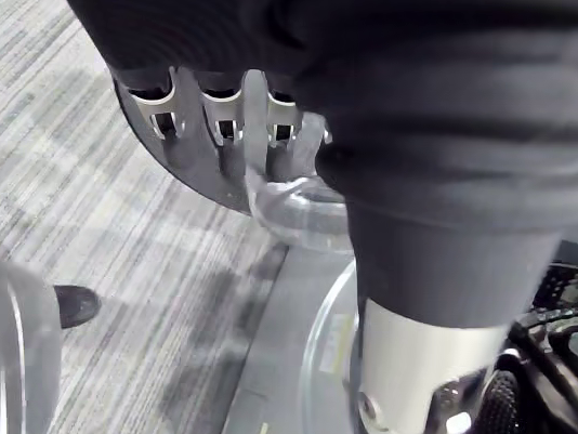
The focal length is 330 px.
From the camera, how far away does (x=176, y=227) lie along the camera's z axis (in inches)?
24.30

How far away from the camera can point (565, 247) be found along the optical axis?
0.390 m

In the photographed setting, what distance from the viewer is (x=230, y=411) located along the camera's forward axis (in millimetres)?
596

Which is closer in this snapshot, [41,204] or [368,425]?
[368,425]

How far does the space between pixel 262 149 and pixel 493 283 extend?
147mm

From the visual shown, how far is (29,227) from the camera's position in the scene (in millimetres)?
501

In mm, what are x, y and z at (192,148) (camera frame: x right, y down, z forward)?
(-52, -36, 175)

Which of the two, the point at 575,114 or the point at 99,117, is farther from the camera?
the point at 99,117

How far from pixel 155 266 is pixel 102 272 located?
3.19 inches

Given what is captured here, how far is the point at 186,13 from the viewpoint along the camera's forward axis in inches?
2.43

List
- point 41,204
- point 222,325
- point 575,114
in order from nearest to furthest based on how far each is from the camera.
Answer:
point 575,114, point 41,204, point 222,325

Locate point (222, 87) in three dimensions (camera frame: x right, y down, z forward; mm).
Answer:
(-27, -53, 134)

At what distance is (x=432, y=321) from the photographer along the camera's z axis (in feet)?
0.213

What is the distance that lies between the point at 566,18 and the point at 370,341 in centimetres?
6.7

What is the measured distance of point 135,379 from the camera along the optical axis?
530mm

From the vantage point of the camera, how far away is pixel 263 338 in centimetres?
65.2

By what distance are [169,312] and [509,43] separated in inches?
24.22

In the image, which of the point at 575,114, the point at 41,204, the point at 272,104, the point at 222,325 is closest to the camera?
the point at 575,114

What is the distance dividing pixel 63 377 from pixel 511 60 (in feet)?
2.054

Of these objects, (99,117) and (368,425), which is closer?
(368,425)

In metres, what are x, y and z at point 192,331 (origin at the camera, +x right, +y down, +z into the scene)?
(-0.175, 0.208, 0.591)

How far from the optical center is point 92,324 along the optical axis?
1.693 ft

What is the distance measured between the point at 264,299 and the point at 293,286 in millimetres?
68
